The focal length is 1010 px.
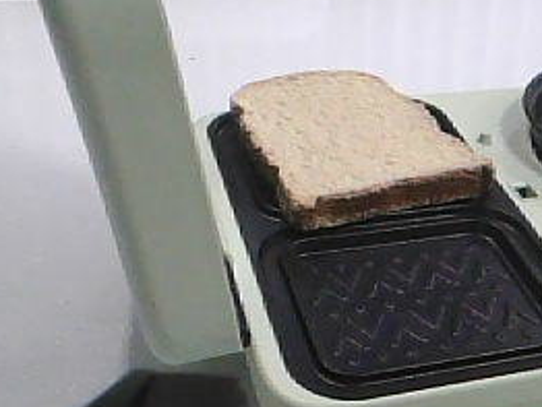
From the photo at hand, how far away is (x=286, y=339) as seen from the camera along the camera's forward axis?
407 mm

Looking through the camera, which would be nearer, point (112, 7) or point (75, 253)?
point (112, 7)

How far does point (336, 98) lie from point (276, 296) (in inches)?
6.59

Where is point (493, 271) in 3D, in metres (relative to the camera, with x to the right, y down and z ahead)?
(0.100, 0.031, 0.451)

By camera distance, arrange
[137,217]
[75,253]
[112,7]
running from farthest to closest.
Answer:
[75,253]
[137,217]
[112,7]

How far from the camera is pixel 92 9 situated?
0.282m

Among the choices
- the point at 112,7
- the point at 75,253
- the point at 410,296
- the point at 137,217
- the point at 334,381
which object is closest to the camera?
the point at 112,7

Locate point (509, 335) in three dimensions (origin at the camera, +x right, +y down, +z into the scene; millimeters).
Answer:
(98, 55, 407)

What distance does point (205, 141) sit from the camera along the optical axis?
0.556 meters

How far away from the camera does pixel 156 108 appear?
29.8cm

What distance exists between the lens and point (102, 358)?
0.492 metres

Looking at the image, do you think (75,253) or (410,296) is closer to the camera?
(410,296)

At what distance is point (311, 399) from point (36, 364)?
6.64 inches

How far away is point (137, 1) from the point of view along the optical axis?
0.282 meters

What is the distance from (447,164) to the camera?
1.628ft

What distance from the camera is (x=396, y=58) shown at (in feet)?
2.630

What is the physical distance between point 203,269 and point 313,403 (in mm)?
79

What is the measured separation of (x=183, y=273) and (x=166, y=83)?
66mm

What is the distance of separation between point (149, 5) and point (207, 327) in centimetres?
11.2

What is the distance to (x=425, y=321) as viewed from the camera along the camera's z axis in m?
0.420

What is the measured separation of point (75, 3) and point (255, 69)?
501mm

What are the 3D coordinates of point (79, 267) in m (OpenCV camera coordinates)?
(-0.100, 0.034, 0.558)
